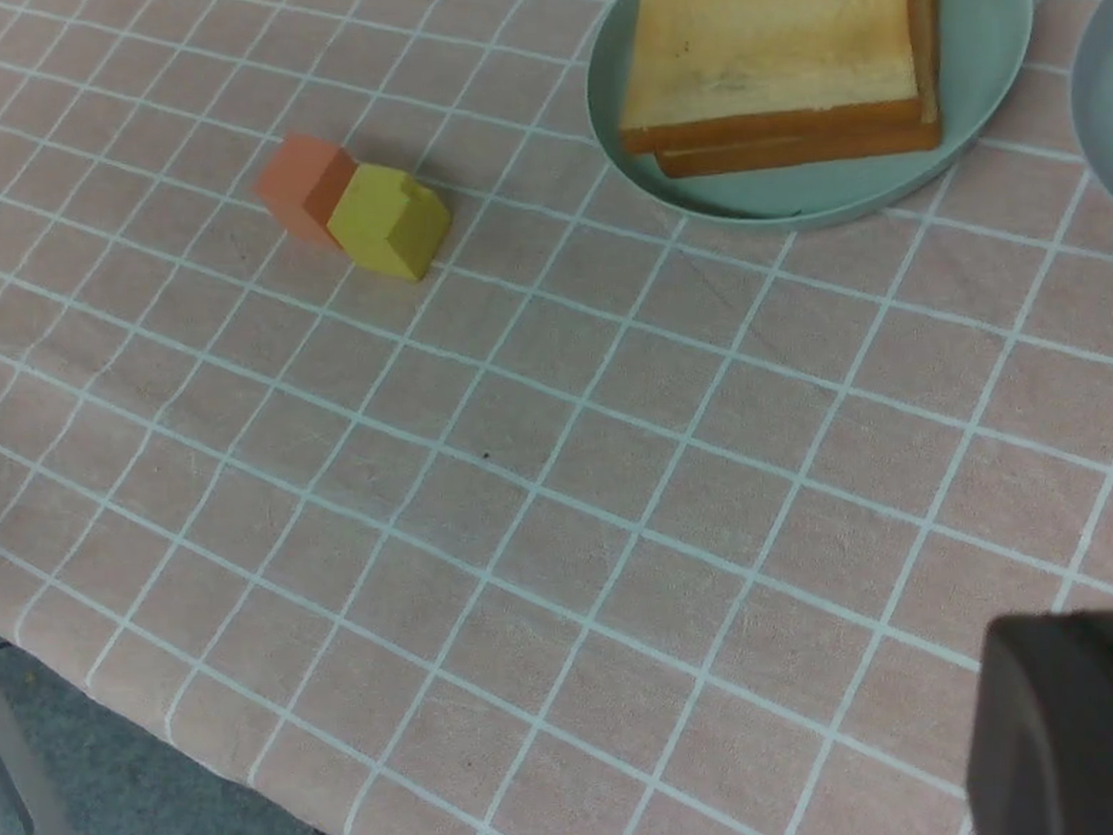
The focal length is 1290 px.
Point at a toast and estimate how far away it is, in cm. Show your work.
Position in the image: (775, 59)
Endpoints: (636, 32), (910, 3)
Apparent size = sqrt((910 - 636)**2 + (32 - 3)**2) = 276 px
Actual size ~ 10.9 cm
Depth = focal length * actual size / apparent size = 1290 * 10.9 / 276 = 50.9 cm
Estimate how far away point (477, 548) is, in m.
0.503
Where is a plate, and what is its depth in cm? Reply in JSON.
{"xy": [814, 194], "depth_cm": 52.1}
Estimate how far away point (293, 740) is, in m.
0.493
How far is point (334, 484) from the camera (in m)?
0.543
